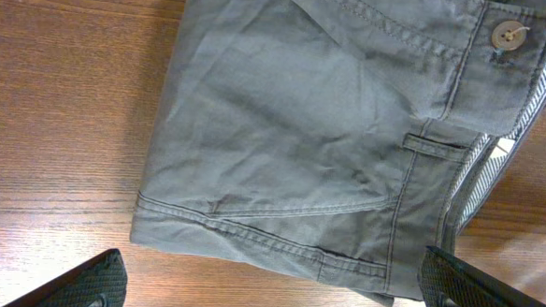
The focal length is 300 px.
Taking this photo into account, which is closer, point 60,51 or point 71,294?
point 71,294

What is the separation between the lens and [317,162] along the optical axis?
0.230 m

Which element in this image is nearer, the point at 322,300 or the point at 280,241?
the point at 280,241

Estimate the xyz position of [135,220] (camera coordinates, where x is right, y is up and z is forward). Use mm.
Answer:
(-104, -50, 228)

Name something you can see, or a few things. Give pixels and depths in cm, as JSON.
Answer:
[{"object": "shorts", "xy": [312, 127], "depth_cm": 22.3}, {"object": "small button", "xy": [508, 33], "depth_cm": 16.3}]

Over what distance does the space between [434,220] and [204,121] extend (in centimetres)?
19.4

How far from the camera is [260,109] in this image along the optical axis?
216 mm

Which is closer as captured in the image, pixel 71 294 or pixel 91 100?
pixel 71 294

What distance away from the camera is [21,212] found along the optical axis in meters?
0.257

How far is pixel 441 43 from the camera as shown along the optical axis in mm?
173

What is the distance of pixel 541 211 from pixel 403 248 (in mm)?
160

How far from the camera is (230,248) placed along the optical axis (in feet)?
0.792

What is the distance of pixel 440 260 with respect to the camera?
84 millimetres

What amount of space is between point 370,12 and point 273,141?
0.105 metres

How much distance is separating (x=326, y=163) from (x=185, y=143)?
105mm

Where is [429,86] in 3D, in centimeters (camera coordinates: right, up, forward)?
(9.1, 3.9, 17.6)

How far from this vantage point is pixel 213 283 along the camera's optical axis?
0.938 feet

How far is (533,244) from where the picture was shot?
11.64 inches
